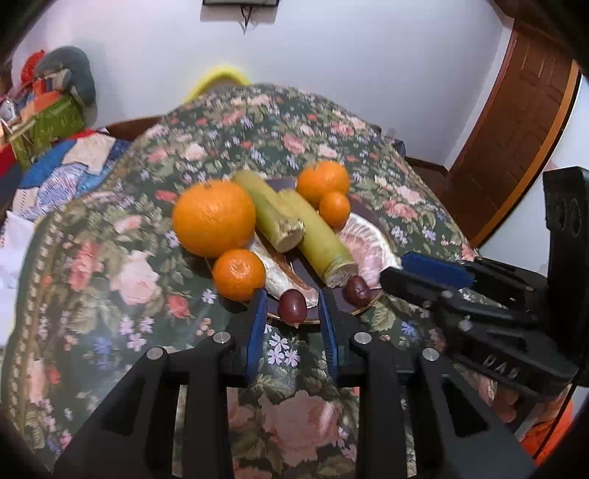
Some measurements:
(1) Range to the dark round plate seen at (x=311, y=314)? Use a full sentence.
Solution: Relative to the camera, the dark round plate seen at (x=311, y=314) sits at a depth of 16.6 cm.
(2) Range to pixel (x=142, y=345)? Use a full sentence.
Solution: Relative to the camera, pixel (x=142, y=345) sits at a depth of 12.6 cm.
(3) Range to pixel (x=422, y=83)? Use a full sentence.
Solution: Relative to the camera, pixel (x=422, y=83) sits at a depth of 119.7 cm.
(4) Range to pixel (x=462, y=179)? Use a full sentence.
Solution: Relative to the camera, pixel (x=462, y=179) sits at a depth of 165.4 cm.
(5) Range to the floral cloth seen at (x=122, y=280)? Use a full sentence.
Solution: Relative to the camera, the floral cloth seen at (x=122, y=280) sits at a depth of 14.5 cm.
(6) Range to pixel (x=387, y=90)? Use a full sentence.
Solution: Relative to the camera, pixel (x=387, y=90) sits at a depth of 125.3 cm.
